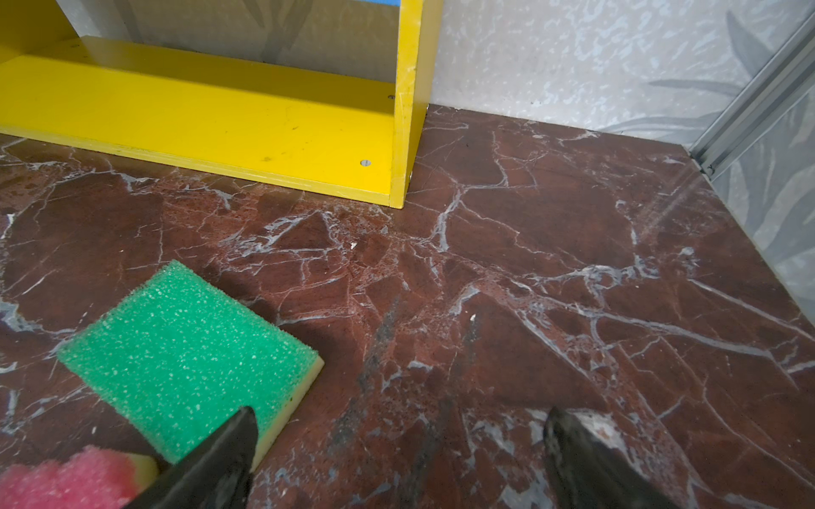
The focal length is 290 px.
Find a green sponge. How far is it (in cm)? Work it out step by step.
Pixel: (185, 352)
Opposite edges: (102, 315), (280, 431)
Apparent size = sqrt((280 - 102)**2 + (431 - 315)**2) = 212 px
Actual size ~ 11.8 cm
Depth = focal length * actual size / apparent size = 290 * 11.8 / 212 = 16.1 cm
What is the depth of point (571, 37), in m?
0.335
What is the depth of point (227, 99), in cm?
32.0
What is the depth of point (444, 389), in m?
0.168
